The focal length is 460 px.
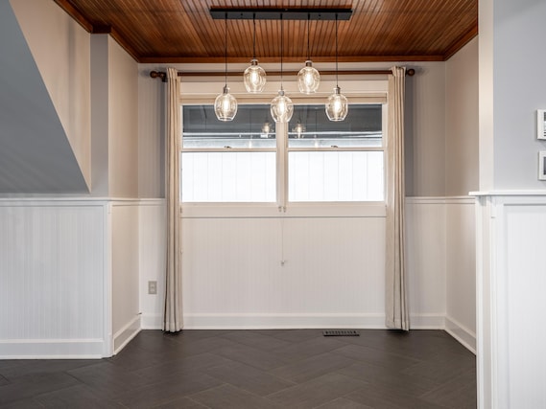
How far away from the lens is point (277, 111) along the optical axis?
3215 millimetres

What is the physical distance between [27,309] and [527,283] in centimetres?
355

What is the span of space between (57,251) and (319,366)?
2264mm

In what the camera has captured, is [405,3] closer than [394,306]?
Yes

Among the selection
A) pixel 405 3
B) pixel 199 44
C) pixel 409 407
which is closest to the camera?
pixel 409 407

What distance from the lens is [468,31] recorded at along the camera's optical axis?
12.5ft

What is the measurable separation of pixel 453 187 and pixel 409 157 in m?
0.52

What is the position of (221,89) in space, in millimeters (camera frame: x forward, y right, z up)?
(4523, -511, 1135)

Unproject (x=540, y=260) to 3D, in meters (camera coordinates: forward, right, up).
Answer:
(2.23, 1.31, -0.27)

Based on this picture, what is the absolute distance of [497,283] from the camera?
224 centimetres

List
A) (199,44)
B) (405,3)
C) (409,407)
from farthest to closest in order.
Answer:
(199,44) → (405,3) → (409,407)

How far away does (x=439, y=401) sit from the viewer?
112 inches

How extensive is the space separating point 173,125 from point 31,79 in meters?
1.53

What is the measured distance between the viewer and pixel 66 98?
331 centimetres

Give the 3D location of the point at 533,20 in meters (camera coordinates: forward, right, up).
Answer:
(2.23, 1.27, 0.90)

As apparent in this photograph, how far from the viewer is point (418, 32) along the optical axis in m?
3.88

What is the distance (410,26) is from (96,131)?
2.70 meters

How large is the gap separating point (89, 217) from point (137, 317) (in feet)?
4.10

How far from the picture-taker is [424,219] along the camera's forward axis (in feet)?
14.7

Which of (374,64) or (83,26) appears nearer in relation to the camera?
(83,26)

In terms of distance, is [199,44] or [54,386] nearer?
[54,386]

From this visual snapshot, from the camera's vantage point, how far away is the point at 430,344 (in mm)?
3963

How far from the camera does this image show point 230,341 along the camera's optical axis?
13.4 ft
